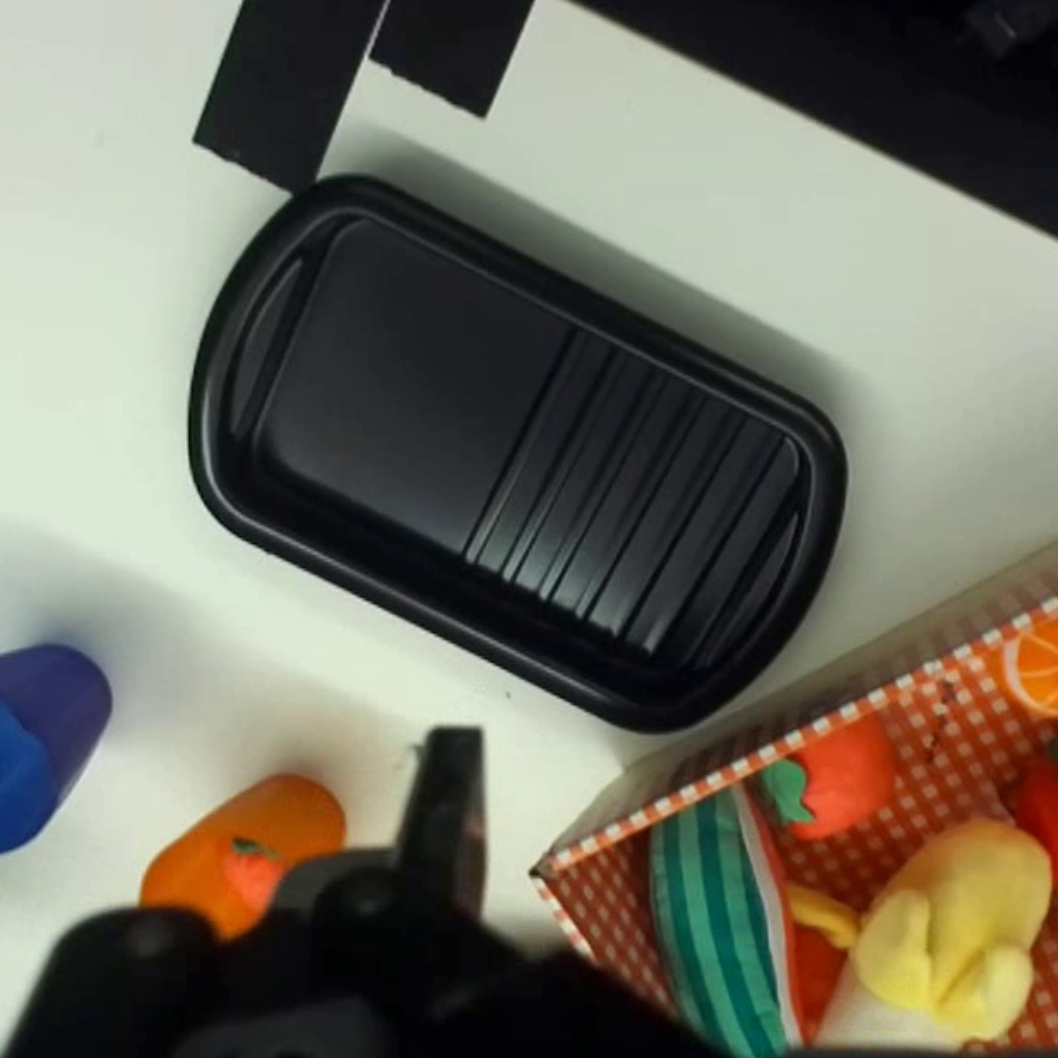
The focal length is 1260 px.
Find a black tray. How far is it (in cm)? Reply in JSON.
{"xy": [475, 440], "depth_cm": 51.9}
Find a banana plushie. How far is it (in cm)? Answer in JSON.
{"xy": [939, 968], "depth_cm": 46.5}
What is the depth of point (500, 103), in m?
0.48
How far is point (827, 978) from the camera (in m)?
0.52
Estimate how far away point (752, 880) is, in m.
0.48
